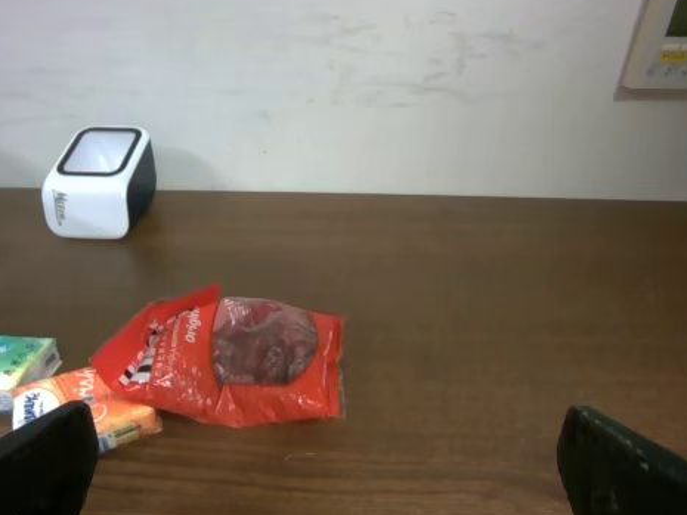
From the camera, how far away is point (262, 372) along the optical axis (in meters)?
0.302

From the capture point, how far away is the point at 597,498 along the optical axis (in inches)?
3.32

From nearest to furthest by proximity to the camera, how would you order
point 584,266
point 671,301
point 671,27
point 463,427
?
1. point 463,427
2. point 671,301
3. point 584,266
4. point 671,27

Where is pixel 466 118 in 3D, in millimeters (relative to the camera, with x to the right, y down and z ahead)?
(149, -169, 587)

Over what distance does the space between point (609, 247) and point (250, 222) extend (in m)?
0.396

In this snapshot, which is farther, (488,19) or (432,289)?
(488,19)

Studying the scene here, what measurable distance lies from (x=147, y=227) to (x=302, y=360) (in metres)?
0.309

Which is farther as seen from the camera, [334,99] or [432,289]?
[334,99]

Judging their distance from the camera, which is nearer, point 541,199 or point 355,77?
point 355,77

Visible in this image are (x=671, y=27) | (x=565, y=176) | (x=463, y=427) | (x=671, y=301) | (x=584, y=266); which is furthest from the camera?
(x=565, y=176)

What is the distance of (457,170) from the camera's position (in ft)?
2.039

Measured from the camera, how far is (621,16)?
0.529 m

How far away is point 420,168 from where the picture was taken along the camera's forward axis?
0.620 metres

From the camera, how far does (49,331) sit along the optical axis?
1.219 feet

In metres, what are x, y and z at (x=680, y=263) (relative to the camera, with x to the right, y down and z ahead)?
(0.346, 0.006, 0.502)

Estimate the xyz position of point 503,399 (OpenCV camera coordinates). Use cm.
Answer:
(10.8, 9.6, 32.9)

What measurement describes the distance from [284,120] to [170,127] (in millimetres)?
143

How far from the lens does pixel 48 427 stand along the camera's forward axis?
0.078 m

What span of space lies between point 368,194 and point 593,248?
0.269m

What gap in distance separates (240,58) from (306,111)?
0.097 meters

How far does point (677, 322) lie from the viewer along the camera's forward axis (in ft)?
1.355

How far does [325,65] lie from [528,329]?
1.195ft

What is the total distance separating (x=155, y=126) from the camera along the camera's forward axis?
586mm
